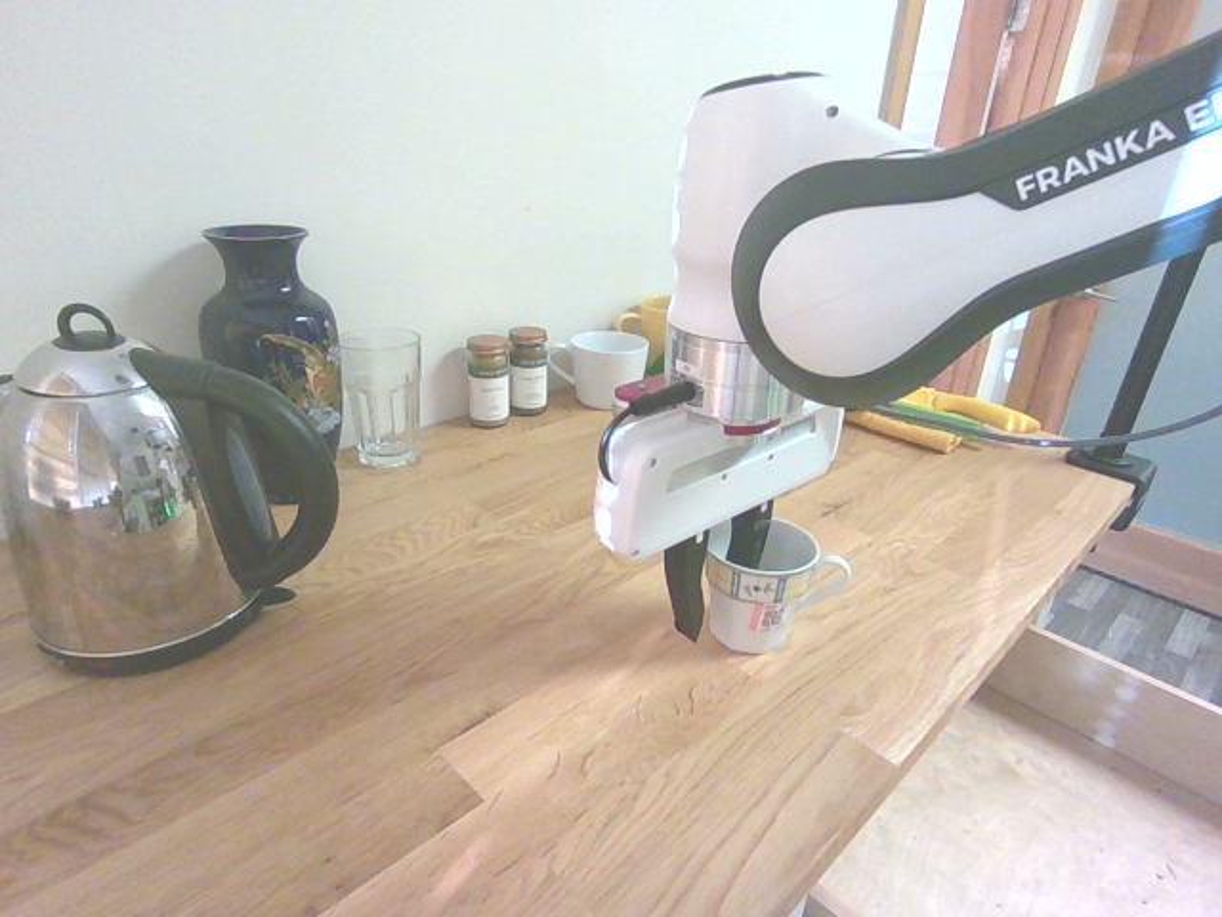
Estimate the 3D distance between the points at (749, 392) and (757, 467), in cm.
7.5
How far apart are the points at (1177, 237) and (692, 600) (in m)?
0.33
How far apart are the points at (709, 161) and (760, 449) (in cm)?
18.1
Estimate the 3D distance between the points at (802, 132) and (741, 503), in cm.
22.2
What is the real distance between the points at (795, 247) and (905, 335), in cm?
5.3
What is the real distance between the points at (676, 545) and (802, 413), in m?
0.12
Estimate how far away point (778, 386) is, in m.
0.42
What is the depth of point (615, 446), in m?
0.41
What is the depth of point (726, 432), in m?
0.44
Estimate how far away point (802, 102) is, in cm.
36.0
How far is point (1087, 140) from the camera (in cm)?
23.9
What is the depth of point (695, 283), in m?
0.41
